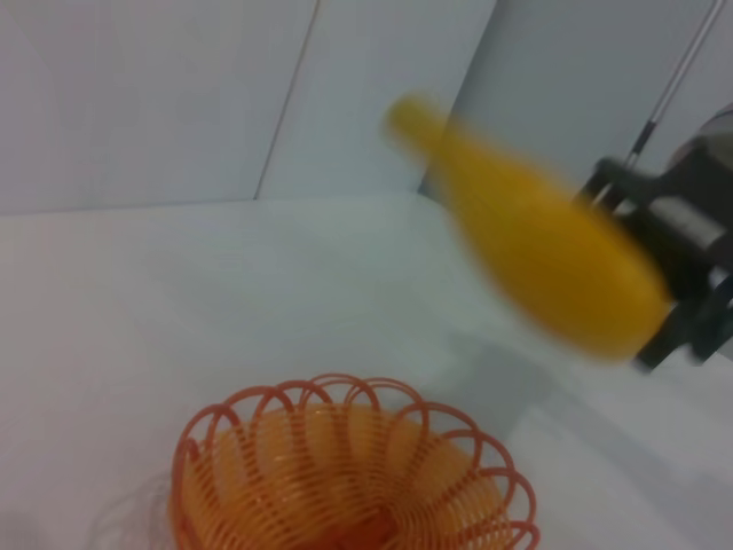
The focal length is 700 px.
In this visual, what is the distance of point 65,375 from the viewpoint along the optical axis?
358mm

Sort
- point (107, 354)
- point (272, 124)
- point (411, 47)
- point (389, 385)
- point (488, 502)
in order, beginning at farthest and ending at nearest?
point (411, 47), point (272, 124), point (389, 385), point (107, 354), point (488, 502)

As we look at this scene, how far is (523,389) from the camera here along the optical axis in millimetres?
538

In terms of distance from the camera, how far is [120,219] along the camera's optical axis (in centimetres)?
55.6

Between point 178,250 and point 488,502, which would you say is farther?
point 178,250

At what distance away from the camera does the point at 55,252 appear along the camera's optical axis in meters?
0.471

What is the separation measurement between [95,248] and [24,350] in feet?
0.474

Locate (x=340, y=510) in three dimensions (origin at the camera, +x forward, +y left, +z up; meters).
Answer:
(0.325, 0.008, -0.108)

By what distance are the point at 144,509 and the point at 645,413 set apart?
43.2 centimetres

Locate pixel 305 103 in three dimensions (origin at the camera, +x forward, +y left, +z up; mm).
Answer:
(700, 53, 175)

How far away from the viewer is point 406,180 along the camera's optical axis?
0.978 m

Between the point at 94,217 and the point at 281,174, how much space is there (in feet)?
0.764

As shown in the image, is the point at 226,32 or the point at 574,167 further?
the point at 574,167

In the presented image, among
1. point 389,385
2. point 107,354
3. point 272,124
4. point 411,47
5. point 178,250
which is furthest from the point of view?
point 411,47

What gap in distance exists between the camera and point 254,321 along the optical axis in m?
0.482

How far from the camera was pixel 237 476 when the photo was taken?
1.002 feet

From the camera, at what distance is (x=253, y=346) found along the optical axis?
45.0 cm

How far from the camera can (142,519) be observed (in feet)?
0.953

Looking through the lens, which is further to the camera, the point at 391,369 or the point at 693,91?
the point at 693,91

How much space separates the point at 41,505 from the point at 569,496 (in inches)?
11.56

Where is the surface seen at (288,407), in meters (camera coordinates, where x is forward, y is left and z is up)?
(0.329, 0.033, -0.061)

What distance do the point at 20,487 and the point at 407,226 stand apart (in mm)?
601

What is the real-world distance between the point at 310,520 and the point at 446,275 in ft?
1.432
